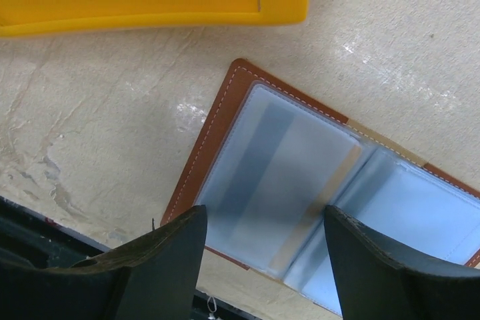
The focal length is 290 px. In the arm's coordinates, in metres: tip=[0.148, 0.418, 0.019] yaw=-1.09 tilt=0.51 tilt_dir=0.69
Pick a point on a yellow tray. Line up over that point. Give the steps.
Yellow tray: pixel (13, 18)
Spot straight below the gripper: (266, 209)
Gap right in the image ~ -0.080 m
Gap up in the image ~ 0.087 m
Image right, in the arm's axes = (cos(yaw), sin(yaw)) = (cos(-1.09), sin(-1.09)) = (0.462, -0.887)
Image up, in the arm's axes = (-sin(yaw), cos(yaw)) = (0.887, 0.462)
Move = gap right * image right + gap up * image up = -0.080 * (0.462, -0.887) + 0.087 * (0.887, 0.462) = (0.040, 0.111) m
Target = tip + move = (0.148, 0.418) + (0.040, 0.111) = (0.188, 0.529) m
Distance to move = sqrt(0.040**2 + 0.111**2) = 0.118 m
Already lined up (within 0.02 m)? 0.118 >= 0.02, so no
